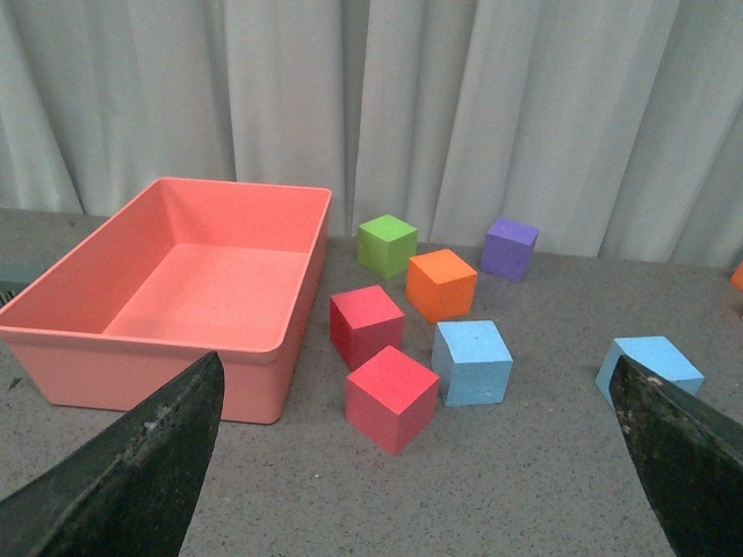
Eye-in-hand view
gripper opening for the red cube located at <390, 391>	8 cm
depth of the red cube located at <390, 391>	39 cm
